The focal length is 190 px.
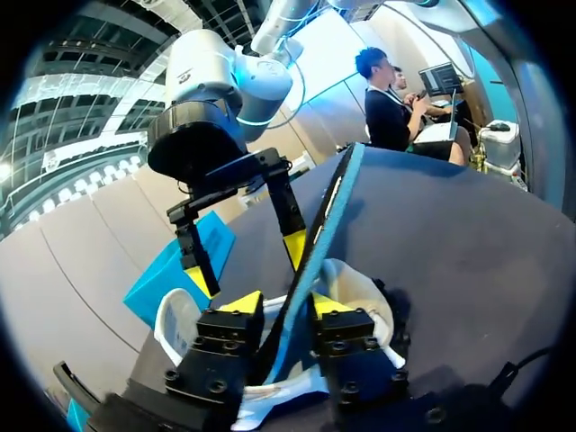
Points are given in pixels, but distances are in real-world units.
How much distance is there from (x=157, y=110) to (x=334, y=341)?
8312 mm

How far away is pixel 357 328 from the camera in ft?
0.231

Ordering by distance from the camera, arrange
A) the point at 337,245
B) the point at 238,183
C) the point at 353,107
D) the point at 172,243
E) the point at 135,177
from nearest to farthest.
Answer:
the point at 238,183 < the point at 337,245 < the point at 172,243 < the point at 353,107 < the point at 135,177

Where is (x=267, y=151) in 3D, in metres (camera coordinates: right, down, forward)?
(-0.016, -0.060, 0.158)

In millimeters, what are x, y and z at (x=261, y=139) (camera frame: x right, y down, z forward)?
(-293, -953, 2101)

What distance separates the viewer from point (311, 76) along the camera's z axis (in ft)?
4.693

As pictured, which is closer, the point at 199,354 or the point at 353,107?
the point at 199,354

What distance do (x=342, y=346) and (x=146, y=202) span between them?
2.595m

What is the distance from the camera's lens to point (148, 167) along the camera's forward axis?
1954 mm

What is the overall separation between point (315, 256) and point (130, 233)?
2250 millimetres

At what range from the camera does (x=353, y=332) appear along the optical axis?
0.071 meters

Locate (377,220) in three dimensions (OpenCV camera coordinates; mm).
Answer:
(164, -1, 314)

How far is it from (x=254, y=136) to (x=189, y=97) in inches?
8.12

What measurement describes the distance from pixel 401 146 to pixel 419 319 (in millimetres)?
1127

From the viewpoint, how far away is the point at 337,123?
1.746m

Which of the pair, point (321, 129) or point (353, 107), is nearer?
point (353, 107)

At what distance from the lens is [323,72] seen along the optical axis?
1.340 m

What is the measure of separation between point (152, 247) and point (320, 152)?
2239mm

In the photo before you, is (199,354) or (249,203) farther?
(249,203)

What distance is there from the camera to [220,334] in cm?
7.1

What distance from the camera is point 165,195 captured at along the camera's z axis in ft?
6.973

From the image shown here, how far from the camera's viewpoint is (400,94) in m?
1.264

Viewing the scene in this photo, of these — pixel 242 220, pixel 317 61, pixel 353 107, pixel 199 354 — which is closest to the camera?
pixel 199 354
